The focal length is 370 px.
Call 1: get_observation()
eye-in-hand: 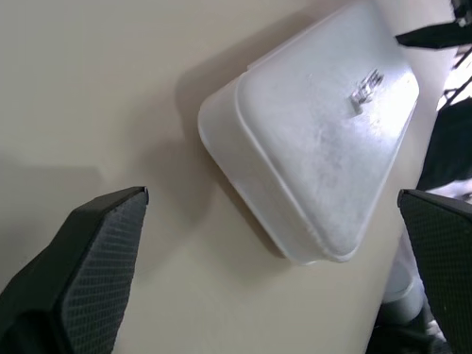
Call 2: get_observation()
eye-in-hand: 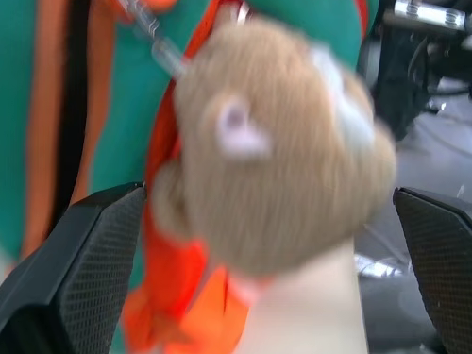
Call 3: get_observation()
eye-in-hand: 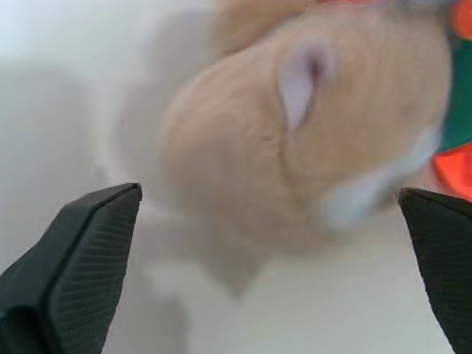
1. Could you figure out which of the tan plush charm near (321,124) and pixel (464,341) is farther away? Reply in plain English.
Of the tan plush charm near (321,124) and pixel (464,341), the one sitting further away is the tan plush charm near (321,124).
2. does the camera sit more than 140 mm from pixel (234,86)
No.
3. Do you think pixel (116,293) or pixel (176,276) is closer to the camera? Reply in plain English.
Of pixel (116,293) and pixel (176,276), the shallower in depth is pixel (116,293).
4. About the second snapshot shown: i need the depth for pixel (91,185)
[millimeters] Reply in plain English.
From where the picture was taken, pixel (91,185) is about 124 mm away.
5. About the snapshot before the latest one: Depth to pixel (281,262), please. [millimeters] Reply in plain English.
Looking through the camera, pixel (281,262) is about 103 mm away.
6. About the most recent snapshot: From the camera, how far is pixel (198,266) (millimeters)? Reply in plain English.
The range from the camera to pixel (198,266) is 133 mm.
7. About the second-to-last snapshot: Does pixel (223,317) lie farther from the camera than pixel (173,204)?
Yes.
